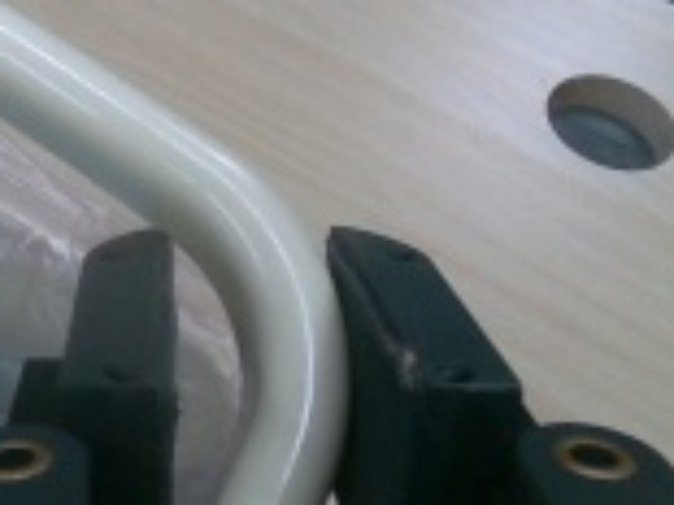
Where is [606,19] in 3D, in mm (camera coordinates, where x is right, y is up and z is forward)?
(111, 98, 425)

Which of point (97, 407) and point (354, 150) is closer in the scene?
point (97, 407)

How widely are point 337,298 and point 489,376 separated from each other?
20mm

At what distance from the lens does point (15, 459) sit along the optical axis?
65mm

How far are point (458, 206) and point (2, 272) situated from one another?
22.7 cm

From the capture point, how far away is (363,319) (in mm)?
84

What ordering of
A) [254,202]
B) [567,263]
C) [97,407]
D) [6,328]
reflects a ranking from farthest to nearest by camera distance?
[567,263] > [6,328] > [254,202] > [97,407]

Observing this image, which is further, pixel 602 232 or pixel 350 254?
pixel 602 232

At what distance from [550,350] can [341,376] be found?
247mm

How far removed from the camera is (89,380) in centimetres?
6.9

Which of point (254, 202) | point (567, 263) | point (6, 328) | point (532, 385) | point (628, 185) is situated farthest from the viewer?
point (628, 185)

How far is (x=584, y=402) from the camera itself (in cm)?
31.4

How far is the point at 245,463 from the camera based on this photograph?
0.081 m

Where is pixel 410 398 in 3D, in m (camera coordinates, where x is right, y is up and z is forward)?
(0.005, -0.011, 0.073)

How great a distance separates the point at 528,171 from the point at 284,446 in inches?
11.73

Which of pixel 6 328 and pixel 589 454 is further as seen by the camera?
pixel 6 328

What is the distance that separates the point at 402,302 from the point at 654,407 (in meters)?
0.254

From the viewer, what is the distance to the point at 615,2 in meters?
0.434

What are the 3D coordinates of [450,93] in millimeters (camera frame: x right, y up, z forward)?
(42, 62, 383)

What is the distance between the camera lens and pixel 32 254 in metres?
0.136

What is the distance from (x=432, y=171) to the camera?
1.174 ft

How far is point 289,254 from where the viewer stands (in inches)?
3.47

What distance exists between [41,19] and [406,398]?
0.335 meters
